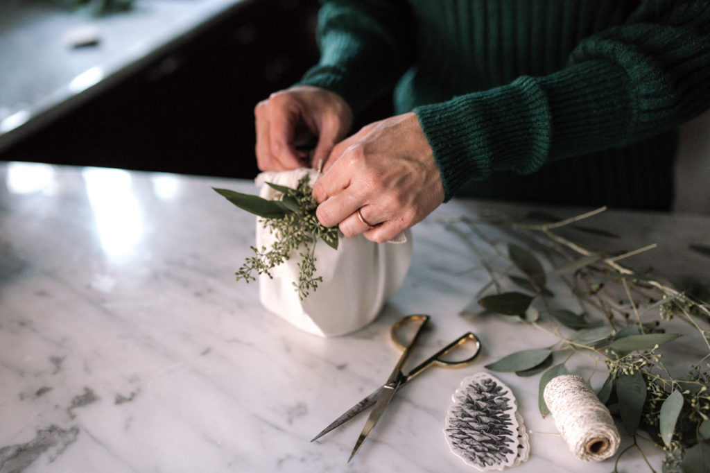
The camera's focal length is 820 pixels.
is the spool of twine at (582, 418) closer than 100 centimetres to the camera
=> Yes.
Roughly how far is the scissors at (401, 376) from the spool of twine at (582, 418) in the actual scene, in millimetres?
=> 156 millimetres.
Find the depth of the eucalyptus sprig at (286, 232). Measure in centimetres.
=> 69.9 centimetres.
